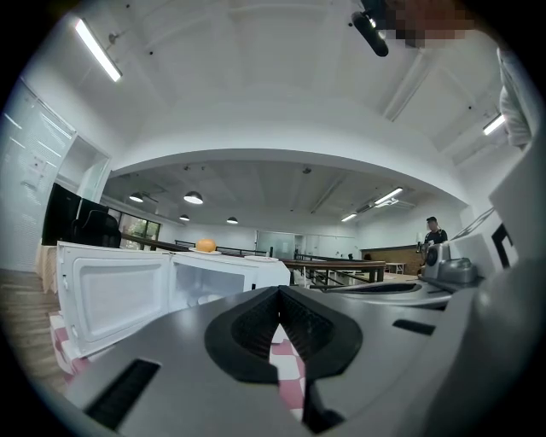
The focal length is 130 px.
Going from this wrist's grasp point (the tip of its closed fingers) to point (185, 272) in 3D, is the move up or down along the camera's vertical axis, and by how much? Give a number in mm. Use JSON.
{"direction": "down", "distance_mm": 171}

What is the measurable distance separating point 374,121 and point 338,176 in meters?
1.879

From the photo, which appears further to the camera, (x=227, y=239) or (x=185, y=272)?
(x=227, y=239)

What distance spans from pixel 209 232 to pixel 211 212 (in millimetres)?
865

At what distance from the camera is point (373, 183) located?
3306mm

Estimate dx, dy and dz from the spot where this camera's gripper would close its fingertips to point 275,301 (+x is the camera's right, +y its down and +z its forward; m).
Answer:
(-0.008, 0.015, -0.011)

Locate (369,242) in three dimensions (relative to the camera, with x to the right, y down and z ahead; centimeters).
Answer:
(416.4, 94.2, 491.4)

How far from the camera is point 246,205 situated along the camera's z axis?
5.081 m

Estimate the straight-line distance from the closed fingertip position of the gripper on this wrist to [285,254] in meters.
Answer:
5.615

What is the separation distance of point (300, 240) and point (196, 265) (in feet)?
17.216

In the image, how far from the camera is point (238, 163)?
3086mm

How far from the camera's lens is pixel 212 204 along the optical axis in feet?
16.610

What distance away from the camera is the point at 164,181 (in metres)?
3.487

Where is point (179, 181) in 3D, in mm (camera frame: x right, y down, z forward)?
(-3136, -1318, 3560)

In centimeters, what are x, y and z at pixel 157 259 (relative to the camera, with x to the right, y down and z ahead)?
(-37.3, 11.9, 31.5)

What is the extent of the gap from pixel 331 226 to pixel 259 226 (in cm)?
302.3

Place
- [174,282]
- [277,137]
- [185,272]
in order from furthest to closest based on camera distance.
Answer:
[277,137]
[185,272]
[174,282]

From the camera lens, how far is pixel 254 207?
517.2cm

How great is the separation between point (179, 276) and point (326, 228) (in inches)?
213.83

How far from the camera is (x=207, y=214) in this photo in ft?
16.639

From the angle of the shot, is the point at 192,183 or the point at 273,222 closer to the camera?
the point at 192,183

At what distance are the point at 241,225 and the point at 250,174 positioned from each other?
7.565 ft

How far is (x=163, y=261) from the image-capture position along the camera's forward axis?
1.118 ft

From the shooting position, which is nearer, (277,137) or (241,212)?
(277,137)

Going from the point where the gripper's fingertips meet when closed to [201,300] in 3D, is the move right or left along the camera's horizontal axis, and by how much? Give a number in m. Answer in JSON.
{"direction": "left", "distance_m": 0.312}

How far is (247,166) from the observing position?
3.176 m

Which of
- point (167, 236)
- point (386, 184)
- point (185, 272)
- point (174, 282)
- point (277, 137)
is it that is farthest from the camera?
point (167, 236)
